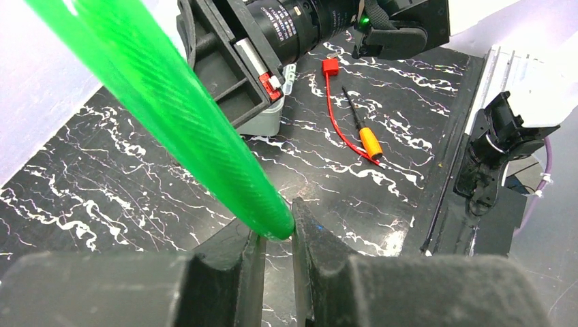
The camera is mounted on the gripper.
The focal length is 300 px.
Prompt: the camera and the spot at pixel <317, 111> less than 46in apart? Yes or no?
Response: Yes

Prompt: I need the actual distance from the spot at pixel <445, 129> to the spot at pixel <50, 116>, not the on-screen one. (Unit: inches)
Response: 31.1in

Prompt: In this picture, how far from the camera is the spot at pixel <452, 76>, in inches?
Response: 25.0in

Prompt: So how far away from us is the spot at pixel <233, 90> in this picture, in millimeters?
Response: 213mm

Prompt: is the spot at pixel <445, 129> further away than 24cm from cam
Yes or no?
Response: Yes

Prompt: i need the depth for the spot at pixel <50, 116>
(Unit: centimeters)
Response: 58.7cm

